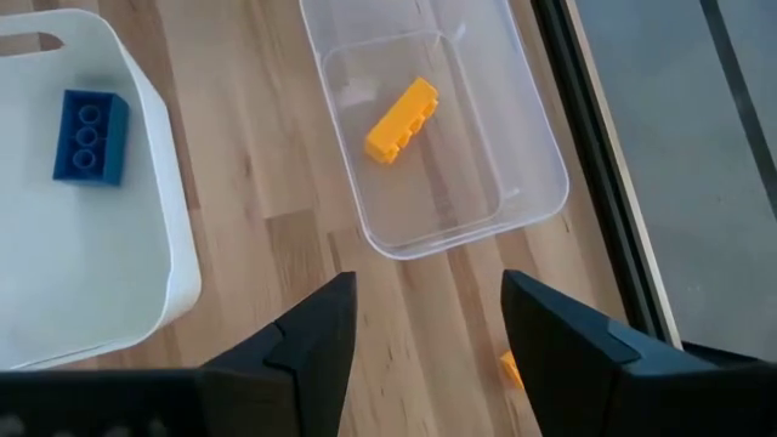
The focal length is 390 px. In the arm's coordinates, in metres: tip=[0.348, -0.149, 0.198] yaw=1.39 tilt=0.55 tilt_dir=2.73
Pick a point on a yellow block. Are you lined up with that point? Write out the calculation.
Yellow block: at (401, 125)
Spot straight below the gripper: (371, 288)
Offset right in the image ≈ 0.018 m
Offset up in the image ≈ 0.121 m
Image right, in the arm's axes = (cos(yaw), sin(yaw)) = (cos(1.39), sin(1.39)) = (0.180, 0.984)
Image up, in the arm's axes = (-sin(yaw), cos(yaw)) = (-0.984, 0.180)
Move = offset right × image right + offset up × image up = 0.018 × (0.180, 0.984) + 0.121 × (-0.984, 0.180) = (-0.116, 0.039) m
Target = tip + move = (0.348, -0.149) + (-0.116, 0.039) = (0.232, -0.110) m
Length of the move = √((-0.116)² + 0.039²) = 0.122 m
Lined up (within 0.02 m)? 0.122 ≥ 0.02, so no
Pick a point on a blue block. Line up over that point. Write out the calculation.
Blue block: at (95, 111)
Spot straight below the gripper: (371, 288)
Offset right in the image ≈ -0.198 m
Offset up in the image ≈ 0.122 m
Image right, in the arm's axes = (cos(yaw), sin(yaw)) = (cos(1.39), sin(1.39)) = (0.180, 0.984)
Image up, in the arm's axes = (-sin(yaw), cos(yaw)) = (-0.984, 0.180)
Move = offset right × image right + offset up × image up = -0.198 × (0.180, 0.984) + 0.122 × (-0.984, 0.180) = (-0.156, -0.173) m
Target = tip + move = (0.348, -0.149) + (-0.156, -0.173) = (0.192, -0.322) m
Length of the move = √((-0.156)² + (-0.173)²) = 0.233 m
Already lined up (within 0.02 m)? 0.233 ≥ 0.02, so no
